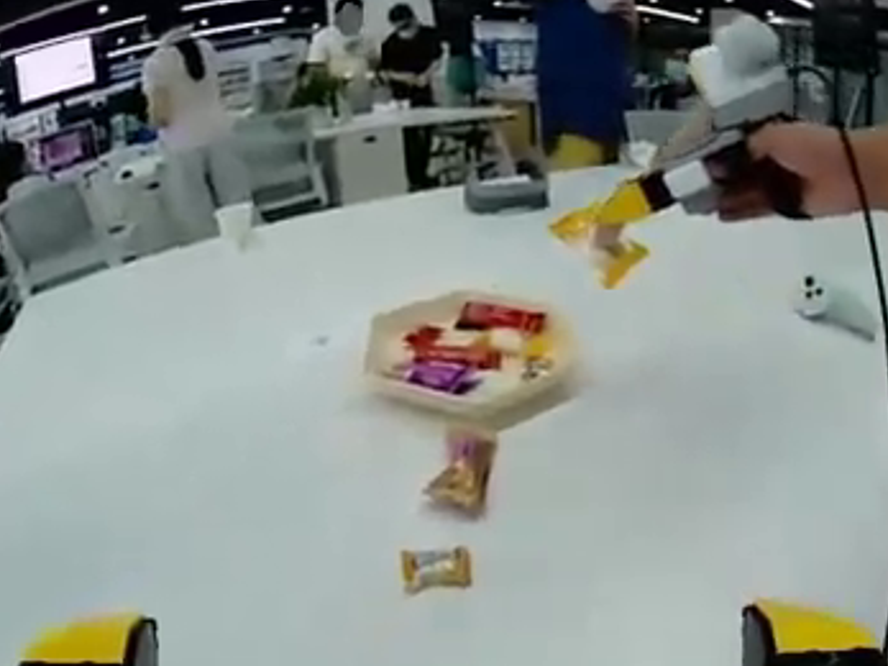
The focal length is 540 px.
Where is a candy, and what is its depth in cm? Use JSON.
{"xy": [444, 567], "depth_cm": 31.5}
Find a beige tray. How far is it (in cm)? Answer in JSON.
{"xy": [490, 408], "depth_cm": 43.2}
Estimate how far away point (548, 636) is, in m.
0.273
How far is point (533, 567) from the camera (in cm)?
31.8
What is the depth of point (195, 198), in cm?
214.3
